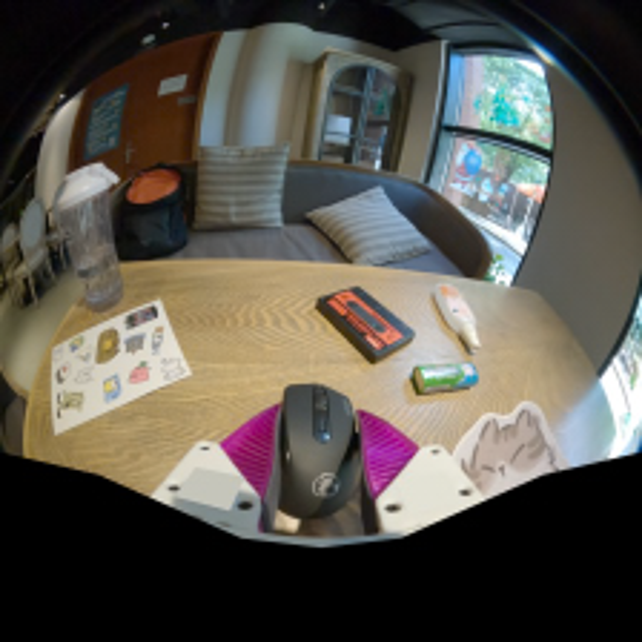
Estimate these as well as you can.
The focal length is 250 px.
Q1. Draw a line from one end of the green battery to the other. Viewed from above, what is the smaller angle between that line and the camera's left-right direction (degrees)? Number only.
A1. 1

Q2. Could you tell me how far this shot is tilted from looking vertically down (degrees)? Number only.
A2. 50

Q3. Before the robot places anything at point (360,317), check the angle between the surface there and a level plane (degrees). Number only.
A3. 2

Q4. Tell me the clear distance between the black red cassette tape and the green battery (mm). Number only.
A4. 36

